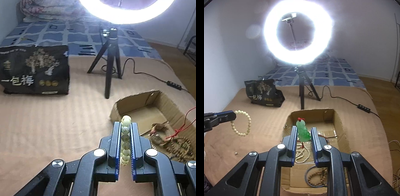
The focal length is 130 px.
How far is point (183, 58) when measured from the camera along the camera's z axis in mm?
1587

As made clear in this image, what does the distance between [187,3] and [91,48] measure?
1.808 meters

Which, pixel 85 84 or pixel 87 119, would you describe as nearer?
pixel 87 119

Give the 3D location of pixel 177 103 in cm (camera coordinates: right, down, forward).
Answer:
(29.5, 2.4, 43.8)

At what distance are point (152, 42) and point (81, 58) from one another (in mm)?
1628

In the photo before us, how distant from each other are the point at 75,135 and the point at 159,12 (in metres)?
0.373

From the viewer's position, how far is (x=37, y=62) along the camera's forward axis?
1.078 feet

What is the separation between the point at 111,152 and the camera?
0.077m

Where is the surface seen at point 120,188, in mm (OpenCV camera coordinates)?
(39, 192, 237)

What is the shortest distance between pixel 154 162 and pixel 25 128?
0.329m

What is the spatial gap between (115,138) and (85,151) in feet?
0.736

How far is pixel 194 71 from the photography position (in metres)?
1.374

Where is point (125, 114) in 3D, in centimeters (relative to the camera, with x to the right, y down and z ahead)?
(7.5, 4.6, 36.9)

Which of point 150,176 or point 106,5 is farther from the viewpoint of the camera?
point 106,5

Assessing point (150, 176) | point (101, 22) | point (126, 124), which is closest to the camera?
point (150, 176)

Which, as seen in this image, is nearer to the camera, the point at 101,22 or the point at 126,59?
the point at 126,59

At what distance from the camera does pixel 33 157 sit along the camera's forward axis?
26.1 cm

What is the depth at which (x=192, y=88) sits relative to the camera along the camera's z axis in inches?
44.00

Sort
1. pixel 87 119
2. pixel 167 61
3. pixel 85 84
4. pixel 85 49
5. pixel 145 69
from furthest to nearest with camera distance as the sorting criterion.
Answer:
pixel 167 61 > pixel 85 49 > pixel 145 69 > pixel 85 84 > pixel 87 119

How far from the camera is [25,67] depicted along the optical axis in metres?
0.332

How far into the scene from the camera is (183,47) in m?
1.862

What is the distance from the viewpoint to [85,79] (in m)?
0.466

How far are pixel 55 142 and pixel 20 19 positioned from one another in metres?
1.068
